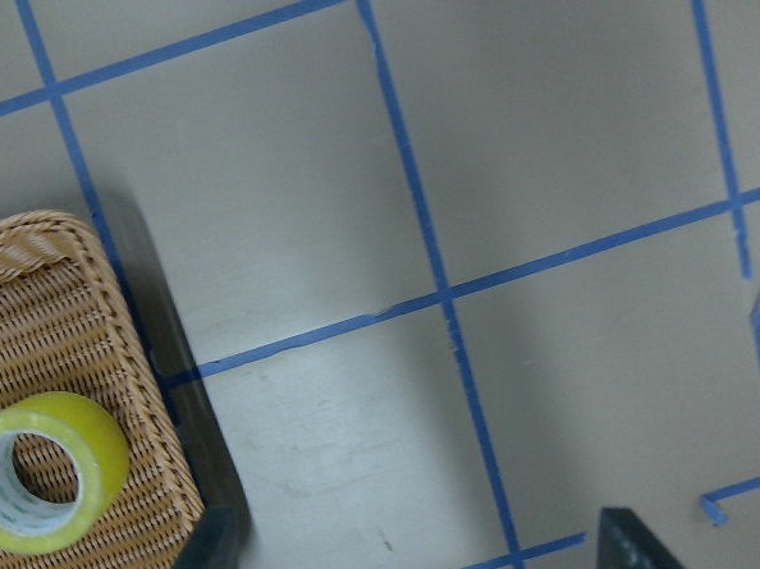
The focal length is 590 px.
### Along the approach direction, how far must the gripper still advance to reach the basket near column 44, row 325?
Measured along the approach axis, the fingertips are short of the basket near column 44, row 325 by 31.0 cm.

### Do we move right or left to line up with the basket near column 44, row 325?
The lateral correction needed for the basket near column 44, row 325 is to the left.

